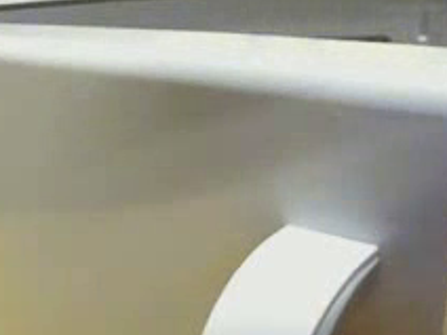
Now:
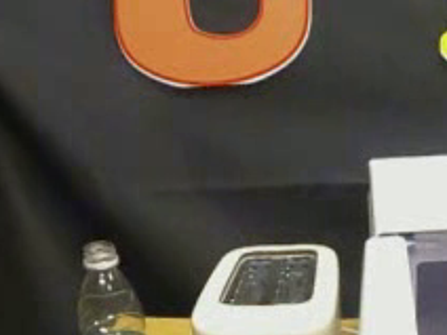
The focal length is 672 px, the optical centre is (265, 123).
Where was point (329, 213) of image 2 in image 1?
hidden
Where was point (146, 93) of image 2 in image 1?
out of view
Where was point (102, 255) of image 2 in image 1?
out of view
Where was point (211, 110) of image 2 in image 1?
out of view
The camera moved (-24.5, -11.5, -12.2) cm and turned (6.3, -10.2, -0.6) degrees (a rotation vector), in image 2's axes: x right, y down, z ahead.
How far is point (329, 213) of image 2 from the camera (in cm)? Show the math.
Match in image 1: hidden, so can't triangulate
Estimated depth ≈ 88.0 cm
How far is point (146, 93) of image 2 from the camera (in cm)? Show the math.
Match in image 1: out of view, so can't triangulate
Estimated depth ≈ 87.1 cm
